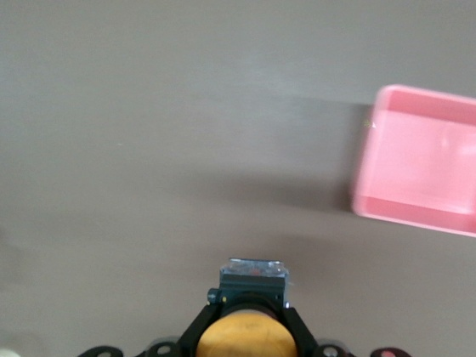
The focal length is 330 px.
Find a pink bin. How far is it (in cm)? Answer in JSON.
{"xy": [452, 163], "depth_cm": 33.7}
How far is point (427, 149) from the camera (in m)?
0.336
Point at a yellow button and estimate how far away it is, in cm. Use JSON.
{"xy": [246, 352], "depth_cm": 12.2}
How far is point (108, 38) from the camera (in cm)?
32.9
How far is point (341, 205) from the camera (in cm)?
35.0
